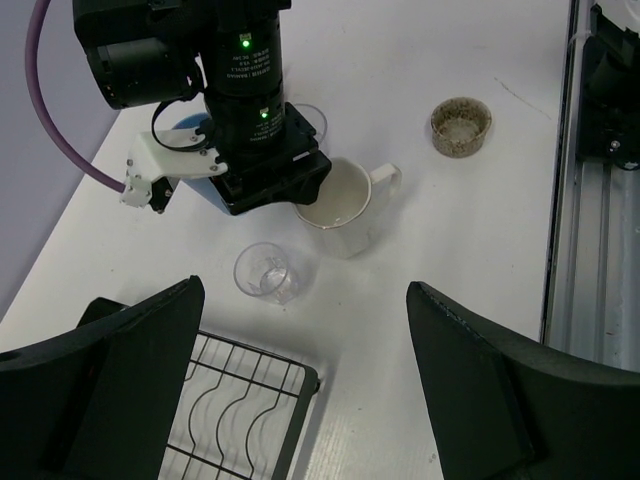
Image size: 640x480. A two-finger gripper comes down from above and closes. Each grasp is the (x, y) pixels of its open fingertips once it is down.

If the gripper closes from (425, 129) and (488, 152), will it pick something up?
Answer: Yes

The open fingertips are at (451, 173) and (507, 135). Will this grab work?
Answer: No

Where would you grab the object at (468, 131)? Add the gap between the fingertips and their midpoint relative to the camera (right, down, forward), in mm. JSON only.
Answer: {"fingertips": [[423, 134], [494, 139]], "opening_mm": 90, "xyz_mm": [186, -140, 519]}

